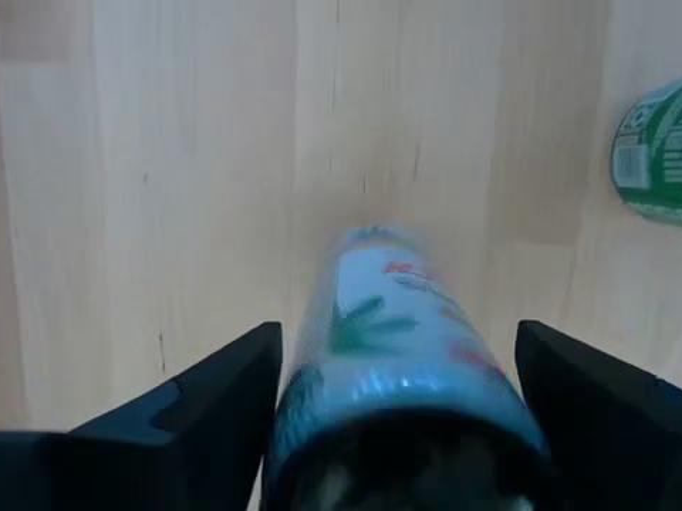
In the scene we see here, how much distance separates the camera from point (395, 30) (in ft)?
0.684

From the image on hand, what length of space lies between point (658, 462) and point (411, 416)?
0.114 ft

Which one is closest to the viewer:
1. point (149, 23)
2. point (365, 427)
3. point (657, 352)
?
point (365, 427)

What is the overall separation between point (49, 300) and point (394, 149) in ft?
0.623

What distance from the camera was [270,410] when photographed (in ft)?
0.311

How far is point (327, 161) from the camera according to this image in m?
0.220

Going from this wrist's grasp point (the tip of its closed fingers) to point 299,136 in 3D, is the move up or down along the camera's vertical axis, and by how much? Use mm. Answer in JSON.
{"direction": "up", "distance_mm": 76}

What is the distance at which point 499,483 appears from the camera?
0.075 metres

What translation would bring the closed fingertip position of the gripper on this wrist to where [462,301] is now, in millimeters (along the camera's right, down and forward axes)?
(48, 3, 120)

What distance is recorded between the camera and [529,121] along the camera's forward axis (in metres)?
0.213

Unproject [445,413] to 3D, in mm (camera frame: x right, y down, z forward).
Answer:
(17, 26, 75)

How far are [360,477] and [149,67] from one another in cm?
20.8

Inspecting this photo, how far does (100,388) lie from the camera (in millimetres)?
244

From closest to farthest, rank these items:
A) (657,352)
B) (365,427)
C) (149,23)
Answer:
(365,427) < (149,23) < (657,352)

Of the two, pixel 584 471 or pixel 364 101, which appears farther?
pixel 364 101

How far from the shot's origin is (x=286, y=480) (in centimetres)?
7.7

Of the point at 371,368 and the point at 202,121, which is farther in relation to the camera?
the point at 202,121

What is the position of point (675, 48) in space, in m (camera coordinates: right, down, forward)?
(0.153, -0.095, 0.206)

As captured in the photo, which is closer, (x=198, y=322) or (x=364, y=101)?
(x=364, y=101)

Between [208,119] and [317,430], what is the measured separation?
0.587 ft

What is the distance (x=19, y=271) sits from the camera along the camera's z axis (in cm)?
23.4

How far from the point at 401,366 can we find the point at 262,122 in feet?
0.541

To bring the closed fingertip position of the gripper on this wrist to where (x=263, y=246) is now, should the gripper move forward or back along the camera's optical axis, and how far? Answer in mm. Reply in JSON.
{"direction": "forward", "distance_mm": 119}

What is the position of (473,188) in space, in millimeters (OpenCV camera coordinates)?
(64, -32, 220)

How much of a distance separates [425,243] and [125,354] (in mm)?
164

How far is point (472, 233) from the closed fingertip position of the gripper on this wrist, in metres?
0.129

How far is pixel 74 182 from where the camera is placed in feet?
0.738
